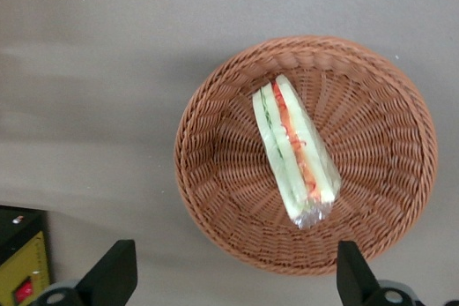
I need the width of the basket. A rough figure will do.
Close to 0.29 metres.

